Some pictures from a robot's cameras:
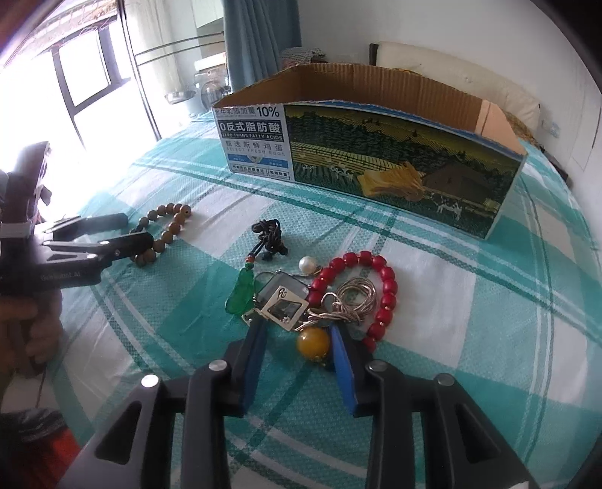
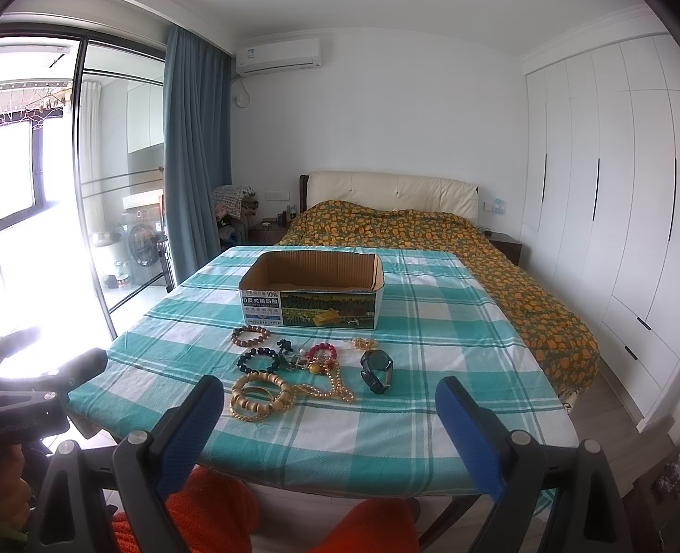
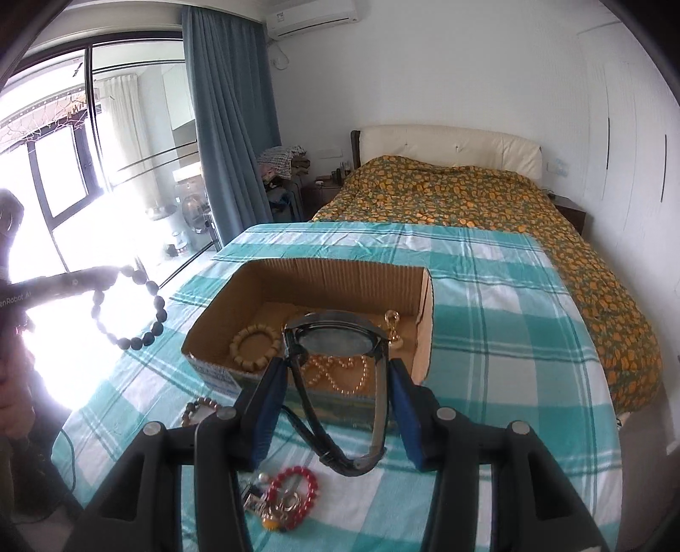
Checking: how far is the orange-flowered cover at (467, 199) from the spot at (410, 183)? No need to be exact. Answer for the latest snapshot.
about 45cm
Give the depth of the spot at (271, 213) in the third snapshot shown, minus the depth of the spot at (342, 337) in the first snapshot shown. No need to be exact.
198cm
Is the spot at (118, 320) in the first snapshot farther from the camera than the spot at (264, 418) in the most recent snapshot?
yes
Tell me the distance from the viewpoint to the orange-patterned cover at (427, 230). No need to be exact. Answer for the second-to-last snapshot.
about 234cm
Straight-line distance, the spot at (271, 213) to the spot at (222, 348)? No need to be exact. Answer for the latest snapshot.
about 191cm
